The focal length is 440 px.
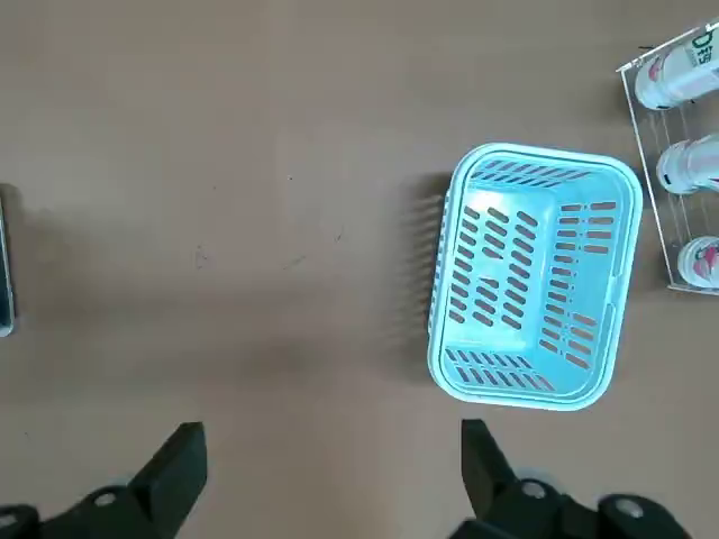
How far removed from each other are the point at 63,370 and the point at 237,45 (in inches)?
19.81

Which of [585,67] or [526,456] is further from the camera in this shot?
[526,456]

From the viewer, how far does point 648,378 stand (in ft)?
2.048

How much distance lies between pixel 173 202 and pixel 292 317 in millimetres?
223

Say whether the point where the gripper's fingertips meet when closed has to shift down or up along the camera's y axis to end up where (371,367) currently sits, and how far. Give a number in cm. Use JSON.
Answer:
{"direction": "down", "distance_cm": 8.1}

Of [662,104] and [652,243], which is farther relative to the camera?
[652,243]

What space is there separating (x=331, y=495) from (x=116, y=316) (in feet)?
1.303

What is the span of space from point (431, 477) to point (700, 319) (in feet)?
1.470

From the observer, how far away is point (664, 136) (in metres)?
0.591

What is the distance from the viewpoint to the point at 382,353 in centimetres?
61.0

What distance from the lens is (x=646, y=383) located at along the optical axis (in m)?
0.625

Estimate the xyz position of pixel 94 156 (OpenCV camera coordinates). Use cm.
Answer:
(-35.4, -15.3, 57.5)

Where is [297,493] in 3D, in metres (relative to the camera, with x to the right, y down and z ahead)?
(-0.092, 0.321, 0.626)

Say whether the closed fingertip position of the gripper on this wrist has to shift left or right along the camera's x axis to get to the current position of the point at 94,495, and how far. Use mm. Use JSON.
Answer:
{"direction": "left", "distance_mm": 53}

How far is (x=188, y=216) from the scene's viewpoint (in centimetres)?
58.5

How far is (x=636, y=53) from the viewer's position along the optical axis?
1.906ft

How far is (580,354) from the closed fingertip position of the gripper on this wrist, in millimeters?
444

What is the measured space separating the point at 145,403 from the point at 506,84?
663 mm

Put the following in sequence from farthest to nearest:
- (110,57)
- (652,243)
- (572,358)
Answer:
(652,243) > (110,57) > (572,358)

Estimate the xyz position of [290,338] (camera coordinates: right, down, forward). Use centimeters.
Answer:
(-9.8, 9.3, 60.5)

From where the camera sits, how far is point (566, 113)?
58.6 cm

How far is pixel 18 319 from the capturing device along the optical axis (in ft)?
1.943

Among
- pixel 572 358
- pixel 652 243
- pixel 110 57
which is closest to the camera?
pixel 572 358

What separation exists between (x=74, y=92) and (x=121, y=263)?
231 mm

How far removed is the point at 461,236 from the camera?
59.5 centimetres

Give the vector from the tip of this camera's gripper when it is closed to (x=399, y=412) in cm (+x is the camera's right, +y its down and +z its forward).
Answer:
(6.3, 14.7, 46.3)
